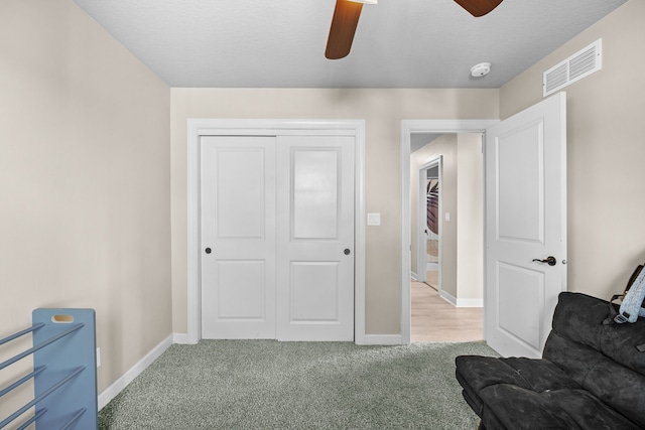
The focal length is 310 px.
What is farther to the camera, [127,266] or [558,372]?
[127,266]

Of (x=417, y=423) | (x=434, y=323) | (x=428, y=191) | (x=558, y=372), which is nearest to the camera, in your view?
(x=558, y=372)

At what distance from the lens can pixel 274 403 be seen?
202cm

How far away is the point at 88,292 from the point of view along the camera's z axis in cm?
189

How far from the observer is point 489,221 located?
2844mm

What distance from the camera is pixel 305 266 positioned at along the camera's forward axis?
3031 mm

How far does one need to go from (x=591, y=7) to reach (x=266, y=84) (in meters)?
2.30

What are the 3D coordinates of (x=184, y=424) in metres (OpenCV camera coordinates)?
(-0.81, 1.23, 1.83)

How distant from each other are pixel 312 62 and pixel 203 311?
8.12 ft

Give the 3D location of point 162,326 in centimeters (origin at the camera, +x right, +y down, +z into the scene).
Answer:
(-142, 100, 278)

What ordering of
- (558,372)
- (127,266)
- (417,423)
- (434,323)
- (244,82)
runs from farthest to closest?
(434,323), (244,82), (127,266), (417,423), (558,372)

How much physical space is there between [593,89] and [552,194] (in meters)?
0.69

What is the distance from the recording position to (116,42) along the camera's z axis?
7.02 feet

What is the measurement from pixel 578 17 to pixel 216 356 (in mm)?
3523

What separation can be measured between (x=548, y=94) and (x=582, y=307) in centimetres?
159

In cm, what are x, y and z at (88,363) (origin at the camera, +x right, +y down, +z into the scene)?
(-115, 73, 153)

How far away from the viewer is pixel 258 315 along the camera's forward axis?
9.98 ft

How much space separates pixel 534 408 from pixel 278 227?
2.28 metres

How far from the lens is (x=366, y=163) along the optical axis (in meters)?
2.96

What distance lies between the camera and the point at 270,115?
9.70 feet

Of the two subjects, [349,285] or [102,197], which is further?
[349,285]

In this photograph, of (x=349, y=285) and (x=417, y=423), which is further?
(x=349, y=285)

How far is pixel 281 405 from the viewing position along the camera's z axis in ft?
6.57
